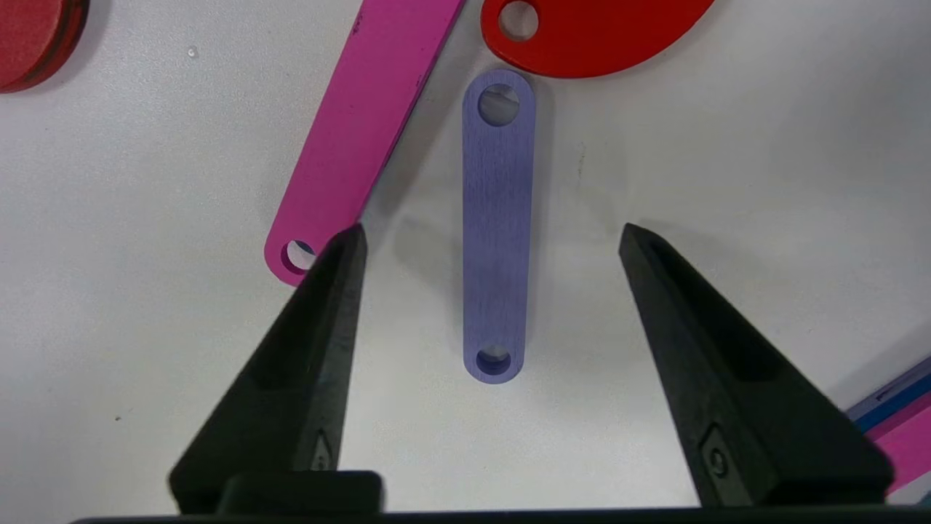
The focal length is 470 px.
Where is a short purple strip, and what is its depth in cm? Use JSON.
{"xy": [494, 225], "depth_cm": 12.7}
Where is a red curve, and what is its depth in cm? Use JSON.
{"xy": [597, 28], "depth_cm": 10.7}
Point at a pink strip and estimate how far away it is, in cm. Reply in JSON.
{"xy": [357, 131], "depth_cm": 11.7}
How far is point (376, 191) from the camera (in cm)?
13.0
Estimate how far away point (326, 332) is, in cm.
8.6
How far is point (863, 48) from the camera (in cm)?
11.1
